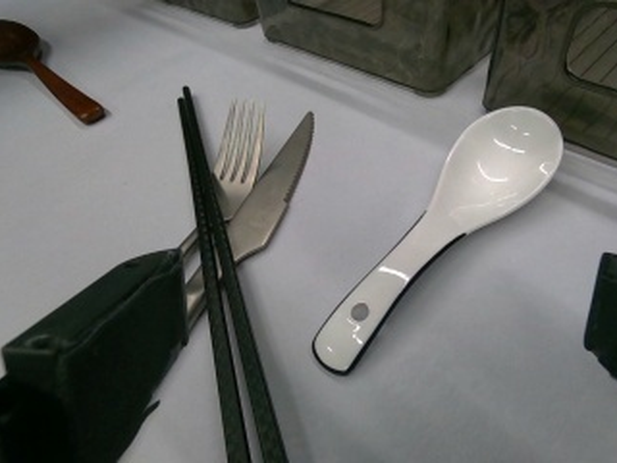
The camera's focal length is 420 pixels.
### How far apart, point to point, are the point at (x=145, y=205) and the knife near (x=270, y=197)?
(a) 1 centimeter
(b) 6 centimeters
(c) 13 centimeters
(d) 3 centimeters
b

### Tell me how far into the scene the knife near (x=270, y=197) sits, measured from the camera.
(a) 35 centimeters
(b) 19 centimeters
b

### How far would I have to move to get from the white spoon near (x=475, y=203) to the fork near (x=238, y=161) in a straight line?
(a) 5 centimeters
(b) 11 centimeters
b

### What is the depth value of the fork near (x=238, y=161)?
(a) 20 centimeters
(b) 41 centimeters
a

